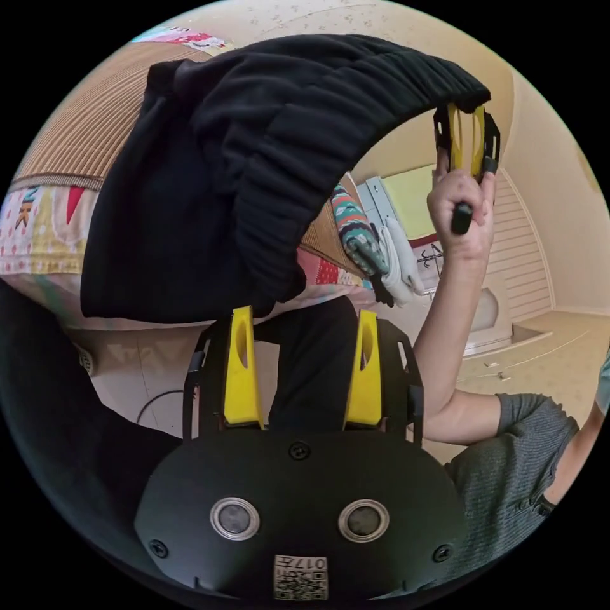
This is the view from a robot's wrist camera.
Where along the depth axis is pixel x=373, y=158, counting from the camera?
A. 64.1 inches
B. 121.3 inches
A.
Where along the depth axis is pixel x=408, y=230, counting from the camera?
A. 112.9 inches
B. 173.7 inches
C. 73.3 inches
C.
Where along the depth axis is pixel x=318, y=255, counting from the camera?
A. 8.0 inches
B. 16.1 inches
B.
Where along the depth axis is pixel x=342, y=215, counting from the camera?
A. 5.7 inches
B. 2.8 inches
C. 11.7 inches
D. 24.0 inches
D.
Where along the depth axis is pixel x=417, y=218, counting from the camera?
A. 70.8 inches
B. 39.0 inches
A.
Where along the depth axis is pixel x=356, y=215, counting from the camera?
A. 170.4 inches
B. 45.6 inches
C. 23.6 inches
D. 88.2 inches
C.
